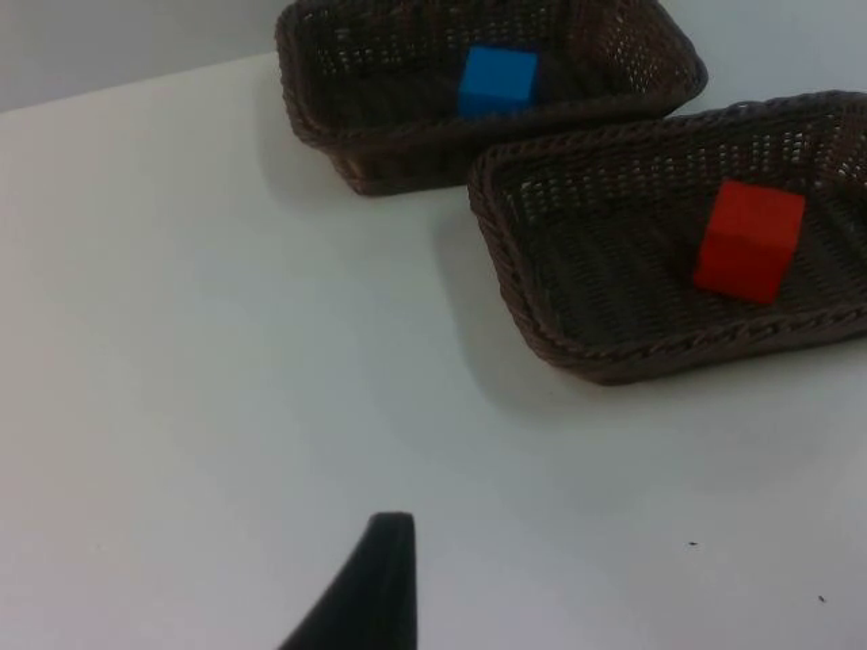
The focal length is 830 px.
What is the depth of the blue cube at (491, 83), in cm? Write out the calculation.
Real size ≈ 5.1 cm
Opposite edges: (461, 81), (534, 88)
Size in the image = √((534 - 461)² + (88 - 81)²) = 73 px
Distance = focal length · real size / size in the image = 830 · 5.1 / 73 = 58.0 cm
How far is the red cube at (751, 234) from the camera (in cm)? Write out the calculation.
Real size ≈ 6.6 cm
Opposite edges: (735, 295), (764, 188)
Size in the image = √((764 - 735)² + (295 - 188)²) = 111 px
Distance = focal length · real size / size in the image = 830 · 6.6 / 111 = 49.4 cm
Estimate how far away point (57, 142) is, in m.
0.657
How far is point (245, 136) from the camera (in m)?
0.659
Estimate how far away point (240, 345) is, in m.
0.516
